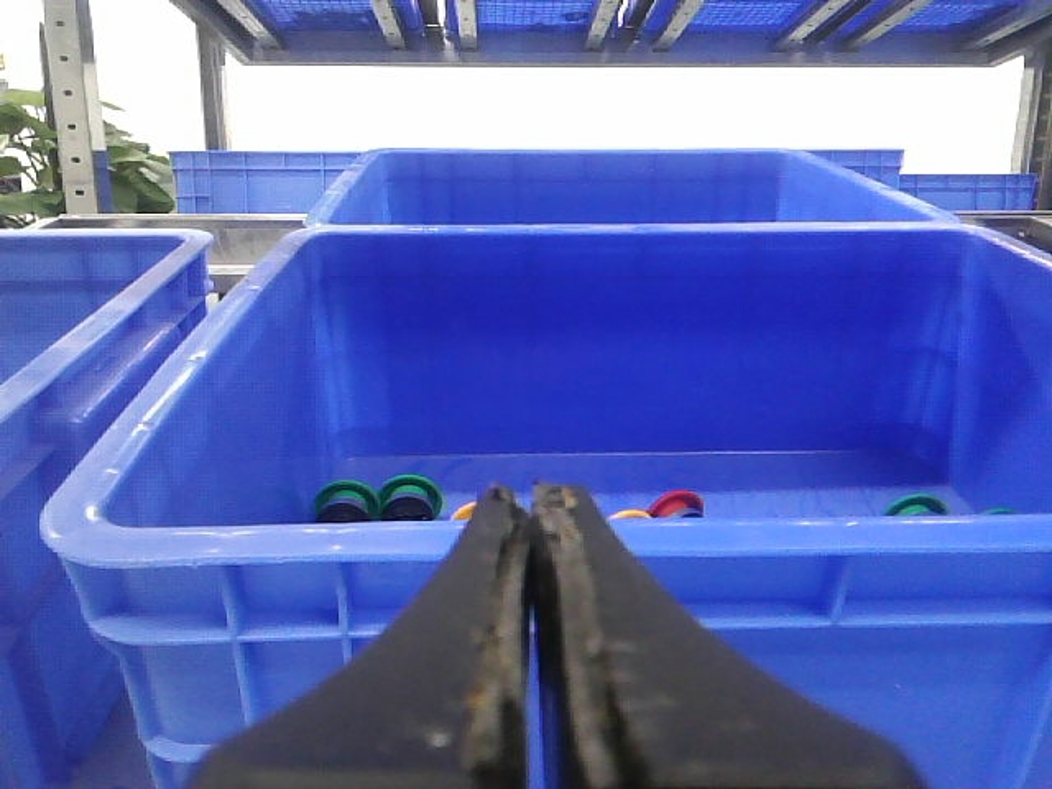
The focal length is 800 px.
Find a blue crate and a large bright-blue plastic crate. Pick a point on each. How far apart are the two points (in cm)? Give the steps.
Blue crate: pixel (392, 188), depth ≈ 79.0 cm
Large bright-blue plastic crate: pixel (217, 181), depth ≈ 149.3 cm
Difference in the image plane ≈ 46.5 cm
Depth difference = 149.3 - 79.0 = 70.3 cm
Total distance = √(difference in the image plane² + depth difference²) = √(46.5² + 70.3²) = 84.3 cm
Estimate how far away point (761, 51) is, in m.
2.07
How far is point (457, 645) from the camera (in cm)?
7.4
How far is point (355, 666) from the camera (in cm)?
7.0
